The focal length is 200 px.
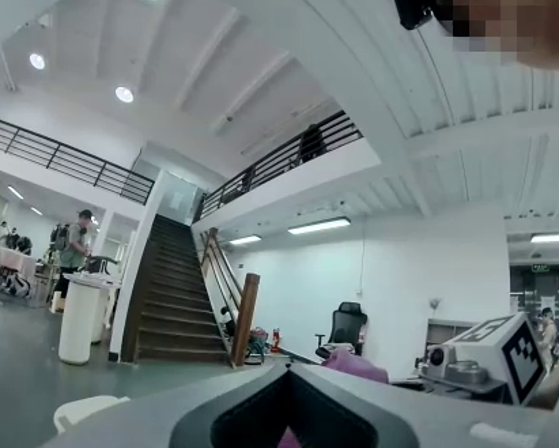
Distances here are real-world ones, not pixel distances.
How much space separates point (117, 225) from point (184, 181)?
299.3cm

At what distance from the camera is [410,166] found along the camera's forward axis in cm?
179.5

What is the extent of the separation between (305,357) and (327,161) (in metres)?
3.019

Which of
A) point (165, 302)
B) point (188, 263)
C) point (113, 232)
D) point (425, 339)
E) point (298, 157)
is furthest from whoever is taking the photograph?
point (113, 232)

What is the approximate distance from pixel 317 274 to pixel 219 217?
243.3 cm

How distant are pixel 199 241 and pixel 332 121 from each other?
425.9 centimetres

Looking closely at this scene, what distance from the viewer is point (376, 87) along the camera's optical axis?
1.419 metres

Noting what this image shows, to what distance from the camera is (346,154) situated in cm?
225.2

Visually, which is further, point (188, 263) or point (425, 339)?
point (188, 263)

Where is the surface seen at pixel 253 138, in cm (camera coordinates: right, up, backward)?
(-89.5, 297.0, -705.6)

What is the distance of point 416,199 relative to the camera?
87.41 inches

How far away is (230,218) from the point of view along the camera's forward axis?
157.98 inches

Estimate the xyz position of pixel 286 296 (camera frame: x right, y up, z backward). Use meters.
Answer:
(0.124, -1.403, -3.834)

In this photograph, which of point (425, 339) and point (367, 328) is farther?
point (367, 328)

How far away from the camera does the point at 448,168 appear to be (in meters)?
1.879

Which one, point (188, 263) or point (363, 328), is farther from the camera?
point (188, 263)

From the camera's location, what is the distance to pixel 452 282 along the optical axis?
6.287ft

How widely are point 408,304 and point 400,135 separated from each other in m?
1.974

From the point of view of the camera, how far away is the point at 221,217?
4.397m

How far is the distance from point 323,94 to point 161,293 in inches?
230.24

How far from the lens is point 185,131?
21.381ft

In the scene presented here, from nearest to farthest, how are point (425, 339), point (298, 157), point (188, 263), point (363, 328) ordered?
point (425, 339) < point (363, 328) < point (298, 157) < point (188, 263)

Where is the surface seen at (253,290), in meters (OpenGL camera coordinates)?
(-0.364, -0.902, -2.695)
